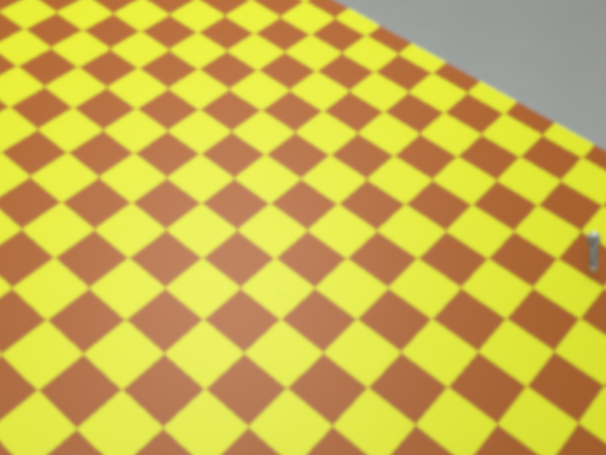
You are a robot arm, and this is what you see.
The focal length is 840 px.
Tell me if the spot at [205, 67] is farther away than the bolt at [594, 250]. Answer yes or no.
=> yes
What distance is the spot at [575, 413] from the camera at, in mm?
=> 351 millimetres
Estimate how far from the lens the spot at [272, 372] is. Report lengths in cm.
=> 34.5 centimetres
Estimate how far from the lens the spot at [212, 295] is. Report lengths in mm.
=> 366 millimetres
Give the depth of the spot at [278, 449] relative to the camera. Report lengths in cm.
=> 32.4 centimetres
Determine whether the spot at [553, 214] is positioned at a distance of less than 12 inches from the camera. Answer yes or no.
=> no
